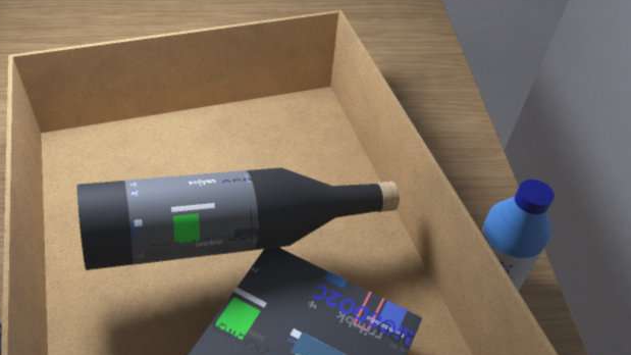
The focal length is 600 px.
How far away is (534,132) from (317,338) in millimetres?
1081

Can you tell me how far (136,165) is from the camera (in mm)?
717

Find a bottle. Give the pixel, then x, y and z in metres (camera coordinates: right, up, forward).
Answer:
(520,229), at (0.182, -0.046, 0.542)

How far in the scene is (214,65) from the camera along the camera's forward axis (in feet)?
2.48

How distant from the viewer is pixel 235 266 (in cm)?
62.7

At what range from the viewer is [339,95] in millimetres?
814

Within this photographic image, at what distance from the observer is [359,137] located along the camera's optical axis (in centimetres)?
77.1

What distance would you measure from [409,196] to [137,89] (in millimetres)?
364

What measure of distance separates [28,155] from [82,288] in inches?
6.36

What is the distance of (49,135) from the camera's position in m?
0.74

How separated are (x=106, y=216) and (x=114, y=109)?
31.0 centimetres

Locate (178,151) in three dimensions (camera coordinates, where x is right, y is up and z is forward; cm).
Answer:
(-17.1, 3.3, 73.8)

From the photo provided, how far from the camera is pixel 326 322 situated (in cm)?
53.1

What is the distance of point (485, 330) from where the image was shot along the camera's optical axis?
0.55m

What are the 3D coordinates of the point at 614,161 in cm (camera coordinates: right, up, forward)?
(54.7, 2.8, 113.4)
